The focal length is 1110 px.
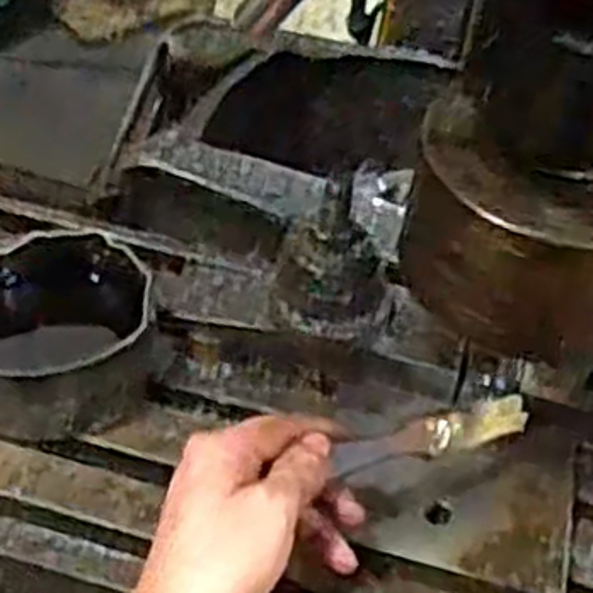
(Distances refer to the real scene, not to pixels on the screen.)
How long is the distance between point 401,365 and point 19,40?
119.0 cm

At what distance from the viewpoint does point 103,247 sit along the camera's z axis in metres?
0.608

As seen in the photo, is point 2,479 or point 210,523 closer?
point 210,523

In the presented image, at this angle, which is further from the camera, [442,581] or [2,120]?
[2,120]

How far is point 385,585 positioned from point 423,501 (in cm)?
4.5

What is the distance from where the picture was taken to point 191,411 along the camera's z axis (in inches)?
24.44

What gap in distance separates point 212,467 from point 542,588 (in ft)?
0.596

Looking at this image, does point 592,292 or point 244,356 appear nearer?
point 592,292

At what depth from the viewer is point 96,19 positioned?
160.4cm

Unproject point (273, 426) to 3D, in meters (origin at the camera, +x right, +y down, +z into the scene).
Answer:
(-0.010, 0.056, 0.472)

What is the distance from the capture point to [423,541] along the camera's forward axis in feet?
1.785

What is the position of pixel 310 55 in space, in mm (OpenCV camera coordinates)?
(11, -181, 830)

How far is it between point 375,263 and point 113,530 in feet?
0.628

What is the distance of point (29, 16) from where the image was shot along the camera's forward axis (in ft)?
5.237

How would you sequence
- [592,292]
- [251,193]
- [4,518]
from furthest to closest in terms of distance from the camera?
[251,193] > [4,518] > [592,292]

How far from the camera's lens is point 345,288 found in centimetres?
57.0

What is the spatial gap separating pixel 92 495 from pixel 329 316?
152mm

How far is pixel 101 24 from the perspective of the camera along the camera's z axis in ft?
5.269

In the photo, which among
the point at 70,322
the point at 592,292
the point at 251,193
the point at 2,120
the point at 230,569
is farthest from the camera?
the point at 2,120

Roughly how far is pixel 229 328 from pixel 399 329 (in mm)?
98

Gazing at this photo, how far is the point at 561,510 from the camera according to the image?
559 millimetres

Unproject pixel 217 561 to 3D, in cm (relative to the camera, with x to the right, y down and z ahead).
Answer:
(-3.0, 10.0, 41.9)

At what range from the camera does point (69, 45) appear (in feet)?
5.277
